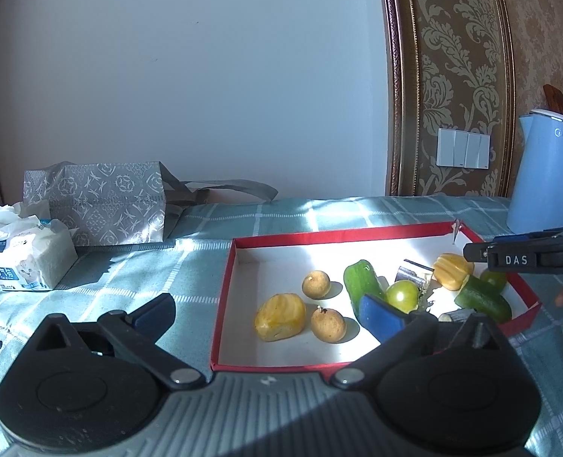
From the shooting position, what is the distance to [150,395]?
0.05 m

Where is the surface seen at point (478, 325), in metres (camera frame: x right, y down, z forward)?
(0.071, 0.035, 0.077)

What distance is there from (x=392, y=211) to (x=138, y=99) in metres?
0.63

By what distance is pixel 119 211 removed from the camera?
36.8cm

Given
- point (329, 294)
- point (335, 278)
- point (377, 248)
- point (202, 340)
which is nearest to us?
point (202, 340)

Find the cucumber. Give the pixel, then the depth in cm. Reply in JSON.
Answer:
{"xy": [362, 280], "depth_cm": 24.6}

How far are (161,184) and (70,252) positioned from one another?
0.581 feet

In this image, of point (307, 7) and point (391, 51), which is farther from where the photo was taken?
point (307, 7)

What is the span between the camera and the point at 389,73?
19.09 inches

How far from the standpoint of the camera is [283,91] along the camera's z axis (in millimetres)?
583

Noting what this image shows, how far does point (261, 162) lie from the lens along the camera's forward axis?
25.64 inches

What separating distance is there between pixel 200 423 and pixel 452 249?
0.38 meters

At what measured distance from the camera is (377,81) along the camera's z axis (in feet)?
1.82

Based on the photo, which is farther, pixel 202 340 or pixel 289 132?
pixel 289 132

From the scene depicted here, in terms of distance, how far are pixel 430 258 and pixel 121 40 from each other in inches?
31.61

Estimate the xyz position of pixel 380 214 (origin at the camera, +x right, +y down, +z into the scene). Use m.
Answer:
(0.170, -0.025, 0.464)

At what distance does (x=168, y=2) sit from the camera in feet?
1.55

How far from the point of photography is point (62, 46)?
47.7 cm
